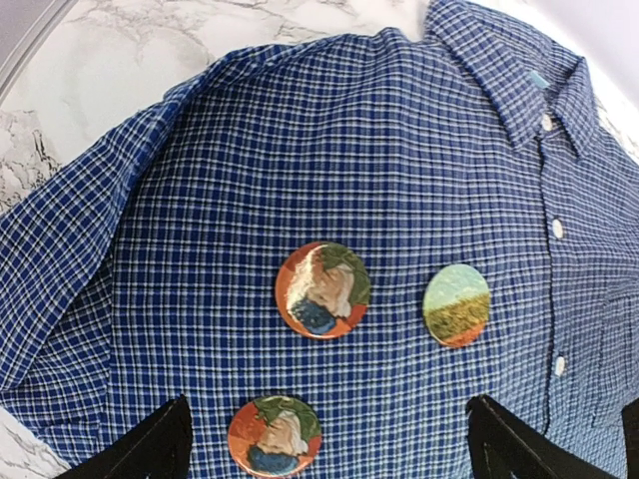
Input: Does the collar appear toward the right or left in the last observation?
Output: right
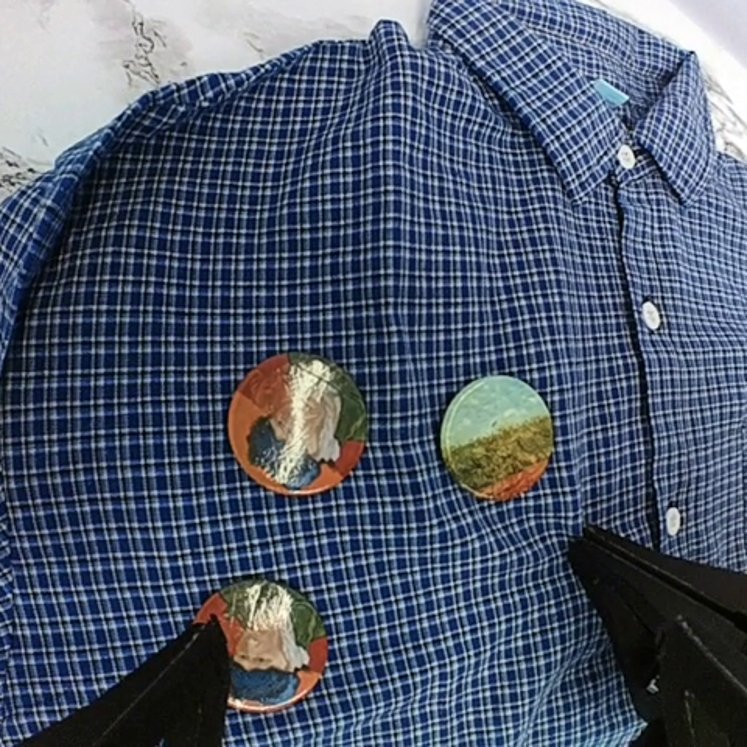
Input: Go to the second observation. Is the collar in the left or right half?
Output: right
